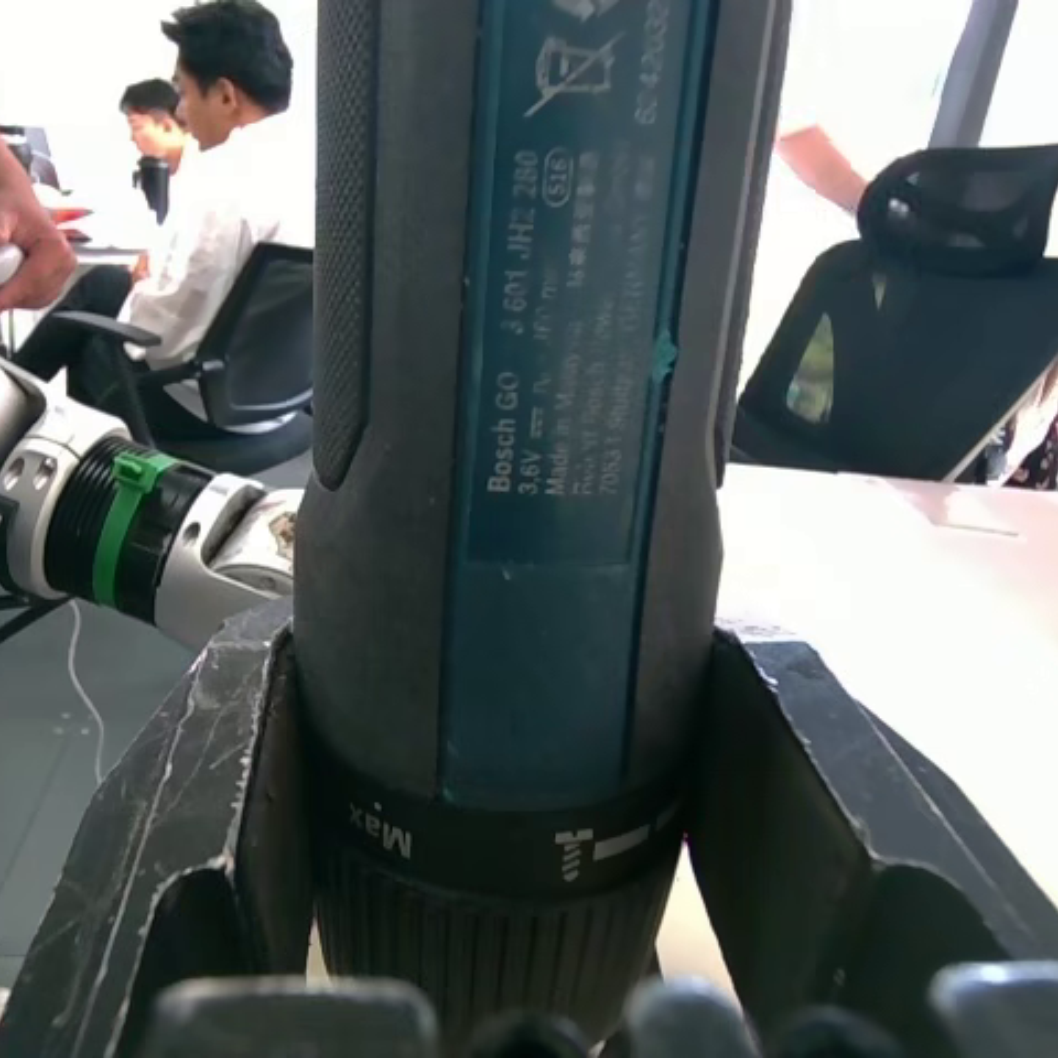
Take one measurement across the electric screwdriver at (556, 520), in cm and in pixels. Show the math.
True size ≈ 3.3 cm
Edge pixels: (301, 509), (717, 527)
Size in the image = √((717 − 301)² + (527 − 509)²) = 416 px
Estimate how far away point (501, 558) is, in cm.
6.3
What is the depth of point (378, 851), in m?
0.074
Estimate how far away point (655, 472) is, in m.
0.064
